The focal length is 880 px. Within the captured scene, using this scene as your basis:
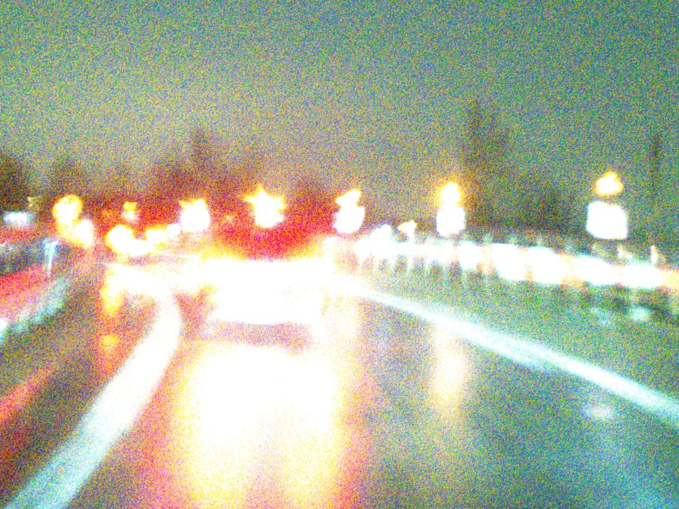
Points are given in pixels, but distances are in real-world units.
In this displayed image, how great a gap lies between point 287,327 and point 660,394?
4473mm

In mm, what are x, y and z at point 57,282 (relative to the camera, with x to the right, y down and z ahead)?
(-4105, 378, 13110)

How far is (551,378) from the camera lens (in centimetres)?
985

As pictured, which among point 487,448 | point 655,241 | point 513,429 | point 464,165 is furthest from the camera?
point 464,165

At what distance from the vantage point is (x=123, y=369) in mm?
10262

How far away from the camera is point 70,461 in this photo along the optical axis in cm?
641

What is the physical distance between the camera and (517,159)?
79.0ft

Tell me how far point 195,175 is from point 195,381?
36.7 m

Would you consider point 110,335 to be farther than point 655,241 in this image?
No

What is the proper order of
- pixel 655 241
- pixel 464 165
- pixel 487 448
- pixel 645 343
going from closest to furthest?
pixel 487 448
pixel 645 343
pixel 655 241
pixel 464 165

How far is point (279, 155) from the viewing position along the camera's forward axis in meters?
39.1

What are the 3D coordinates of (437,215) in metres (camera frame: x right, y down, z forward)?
(2.74, -1.03, 24.54)

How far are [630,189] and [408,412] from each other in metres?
10.1

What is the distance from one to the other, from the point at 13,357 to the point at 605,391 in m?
6.56

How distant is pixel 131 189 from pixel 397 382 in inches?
1767

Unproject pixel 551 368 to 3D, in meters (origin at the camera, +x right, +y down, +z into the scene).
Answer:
(2.51, 1.29, 10.37)

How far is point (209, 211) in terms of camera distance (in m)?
46.2

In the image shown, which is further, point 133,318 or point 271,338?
point 133,318

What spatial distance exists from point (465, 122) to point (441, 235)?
10.0 feet

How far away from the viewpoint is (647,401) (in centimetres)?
873

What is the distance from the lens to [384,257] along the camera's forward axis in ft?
93.1

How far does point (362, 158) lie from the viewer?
31847mm
